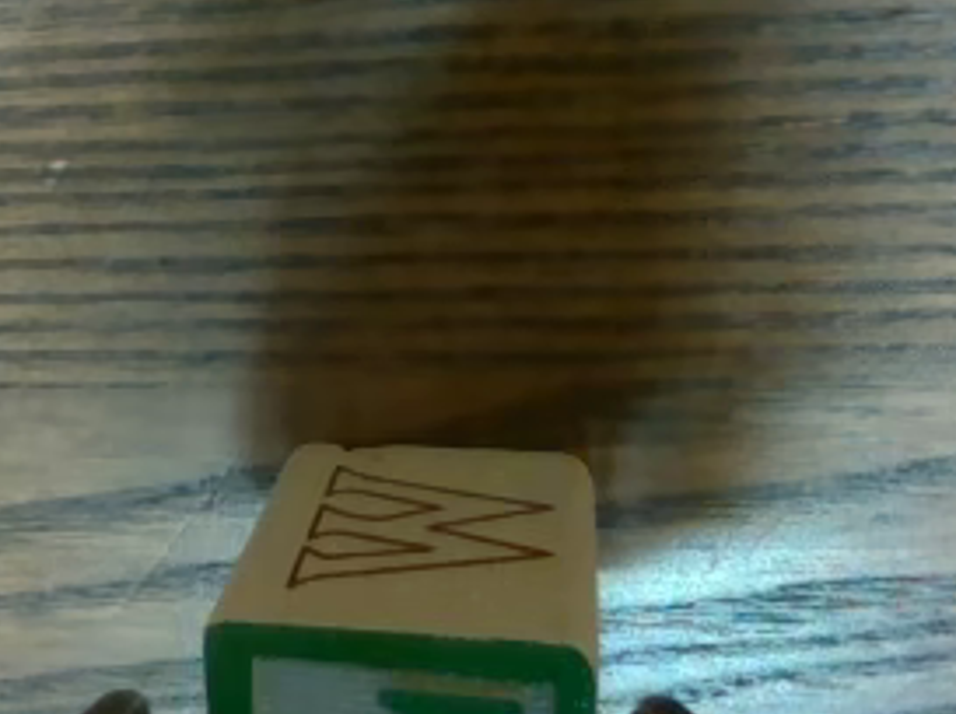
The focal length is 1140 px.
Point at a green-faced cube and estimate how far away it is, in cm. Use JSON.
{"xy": [404, 614], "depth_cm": 8.5}
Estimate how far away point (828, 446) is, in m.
0.10
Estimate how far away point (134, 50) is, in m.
0.10
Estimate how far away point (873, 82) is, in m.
0.09
